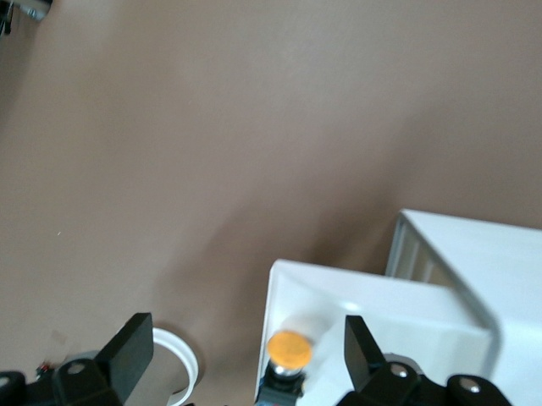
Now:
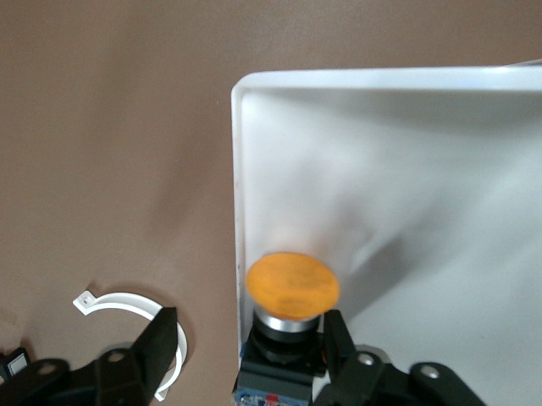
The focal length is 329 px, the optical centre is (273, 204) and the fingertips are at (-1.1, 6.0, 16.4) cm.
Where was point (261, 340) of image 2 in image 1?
[272, 377]
